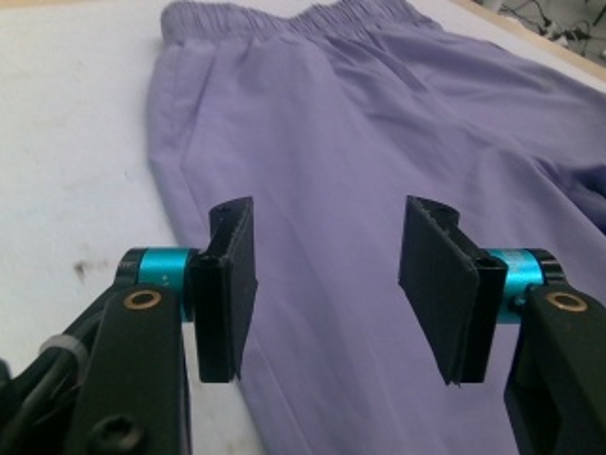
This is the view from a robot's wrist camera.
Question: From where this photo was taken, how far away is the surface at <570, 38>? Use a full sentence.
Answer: The surface at <570, 38> lies at roughly 94.7 inches from the camera.

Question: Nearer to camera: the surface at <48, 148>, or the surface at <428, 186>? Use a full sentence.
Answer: For the surface at <48, 148> versus the surface at <428, 186>, closer to the camera is the surface at <48, 148>.

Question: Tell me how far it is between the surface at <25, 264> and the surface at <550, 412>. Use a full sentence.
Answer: A string stretched from the surface at <25, 264> to the surface at <550, 412> would measure 7.0 inches.

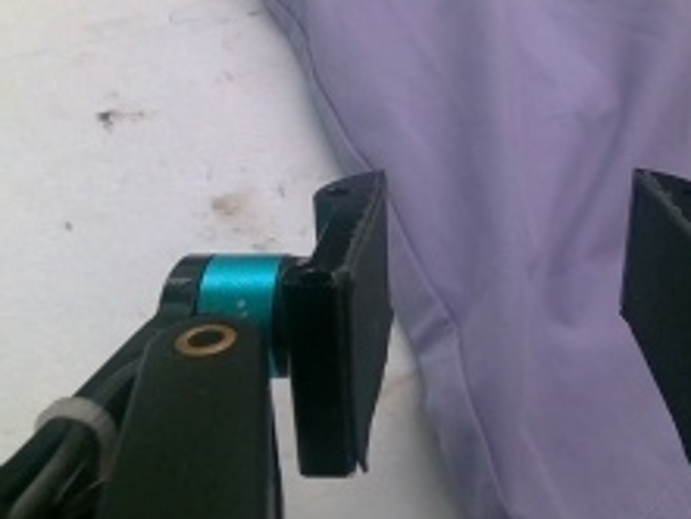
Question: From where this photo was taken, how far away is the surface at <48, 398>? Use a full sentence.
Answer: The surface at <48, 398> lies at roughly 6.2 inches from the camera.

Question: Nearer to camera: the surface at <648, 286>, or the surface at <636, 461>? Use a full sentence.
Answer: For the surface at <648, 286> versus the surface at <636, 461>, closer to the camera is the surface at <648, 286>.

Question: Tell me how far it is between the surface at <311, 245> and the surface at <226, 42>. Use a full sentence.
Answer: A string stretched from the surface at <311, 245> to the surface at <226, 42> would measure 3.9 inches.

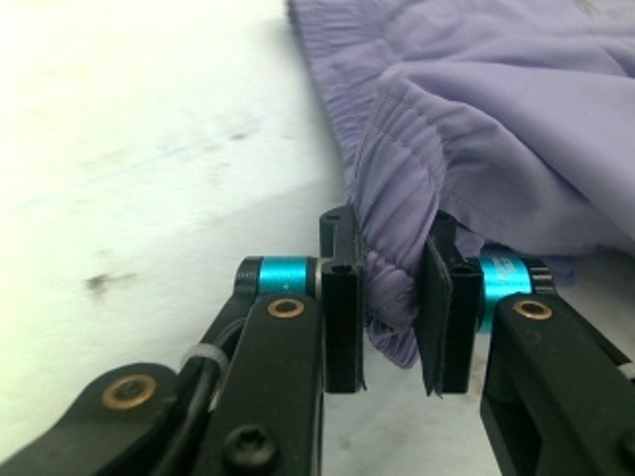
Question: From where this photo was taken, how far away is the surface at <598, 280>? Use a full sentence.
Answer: The surface at <598, 280> lies at roughly 6.1 inches from the camera.

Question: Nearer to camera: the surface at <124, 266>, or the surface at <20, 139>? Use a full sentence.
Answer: For the surface at <124, 266> versus the surface at <20, 139>, closer to the camera is the surface at <124, 266>.

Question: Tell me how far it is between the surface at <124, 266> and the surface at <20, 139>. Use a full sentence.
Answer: A string stretched from the surface at <124, 266> to the surface at <20, 139> would measure 2.7 inches.

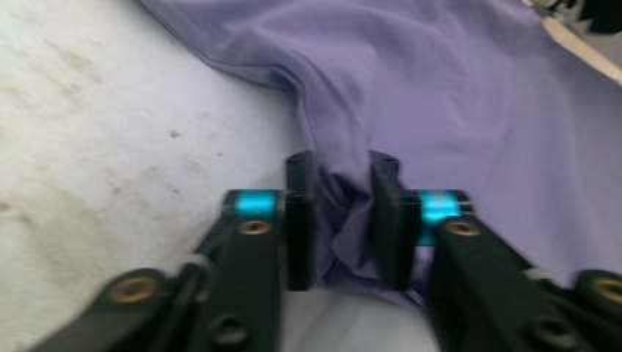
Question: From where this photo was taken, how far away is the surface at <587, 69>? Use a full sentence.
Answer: The surface at <587, 69> lies at roughly 8.7 inches from the camera.

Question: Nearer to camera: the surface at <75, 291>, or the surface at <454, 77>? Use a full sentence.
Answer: For the surface at <75, 291> versus the surface at <454, 77>, closer to the camera is the surface at <75, 291>.

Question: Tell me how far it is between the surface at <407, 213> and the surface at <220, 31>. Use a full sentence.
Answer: A string stretched from the surface at <407, 213> to the surface at <220, 31> would measure 3.8 inches.

